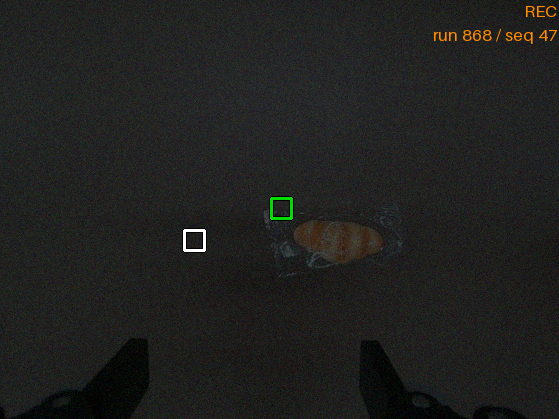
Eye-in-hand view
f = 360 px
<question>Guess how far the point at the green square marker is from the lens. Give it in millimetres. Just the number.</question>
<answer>550</answer>
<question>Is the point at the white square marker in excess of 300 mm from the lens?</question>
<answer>yes</answer>
